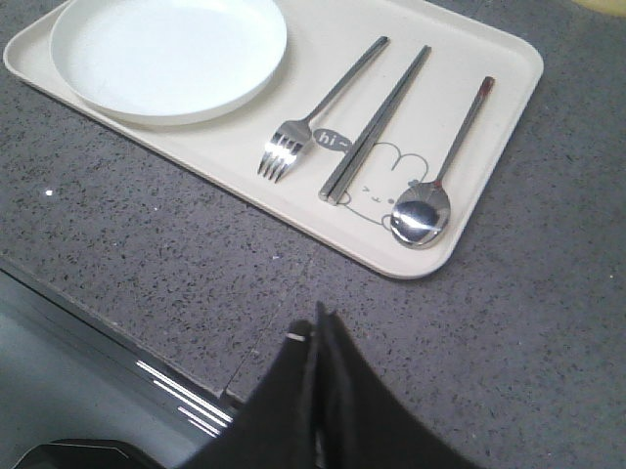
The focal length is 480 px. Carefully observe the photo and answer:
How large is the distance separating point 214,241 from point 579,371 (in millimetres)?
233

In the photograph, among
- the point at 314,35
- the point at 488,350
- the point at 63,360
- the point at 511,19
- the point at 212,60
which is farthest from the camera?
the point at 63,360

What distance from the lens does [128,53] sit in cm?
39.4

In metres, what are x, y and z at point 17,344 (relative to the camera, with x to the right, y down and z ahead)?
(-0.619, 0.256, 1.027)

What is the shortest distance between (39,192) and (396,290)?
24.5cm

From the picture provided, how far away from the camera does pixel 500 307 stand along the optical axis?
0.983ft

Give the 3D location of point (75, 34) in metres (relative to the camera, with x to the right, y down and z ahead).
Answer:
(-0.192, -0.154, 0.397)

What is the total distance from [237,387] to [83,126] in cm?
22.5

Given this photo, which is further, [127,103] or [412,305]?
[127,103]

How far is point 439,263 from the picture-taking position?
0.30 meters

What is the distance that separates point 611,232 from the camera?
0.33 meters

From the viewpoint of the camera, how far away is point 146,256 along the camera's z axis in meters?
0.31

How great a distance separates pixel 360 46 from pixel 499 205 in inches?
7.26

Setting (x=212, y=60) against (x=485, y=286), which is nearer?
(x=485, y=286)

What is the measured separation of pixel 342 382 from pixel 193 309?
22.1 centimetres

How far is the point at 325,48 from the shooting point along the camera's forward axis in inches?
16.29

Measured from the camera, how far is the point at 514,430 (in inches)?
10.35

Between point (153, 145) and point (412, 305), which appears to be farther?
point (153, 145)

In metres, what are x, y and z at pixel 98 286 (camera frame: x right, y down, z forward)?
(-0.128, 0.039, 0.294)

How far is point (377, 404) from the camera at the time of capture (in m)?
0.08

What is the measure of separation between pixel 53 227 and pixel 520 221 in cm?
31.1

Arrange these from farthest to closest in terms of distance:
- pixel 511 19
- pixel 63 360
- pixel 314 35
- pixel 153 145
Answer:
pixel 63 360 → pixel 511 19 → pixel 314 35 → pixel 153 145

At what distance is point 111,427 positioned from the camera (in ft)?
3.13
